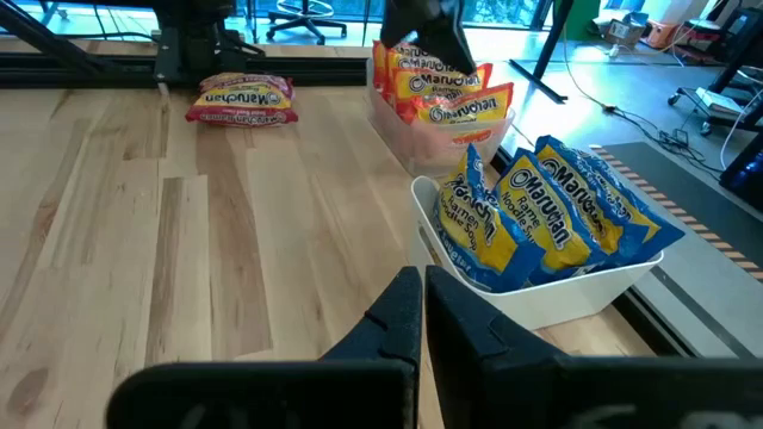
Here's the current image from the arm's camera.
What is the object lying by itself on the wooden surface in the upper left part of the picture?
It is a packet of Maruchan ramen noodles.

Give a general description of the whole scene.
A wooden tabletop holds two bins of Maruchan ramen packets, one with blue and yellow packets and the other with orange ones, while a red packet lies apart on the table. Black gripper fingers reach in from the bottom edge, and another dark robotic tool hangs over the orange packets. Behind the table is a room with a grey floor, cables, chair bases and large windows.

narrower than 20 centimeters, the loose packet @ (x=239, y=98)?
Yes.

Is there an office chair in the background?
Yes, part of an office chair with a wheeled base is visible in the background.

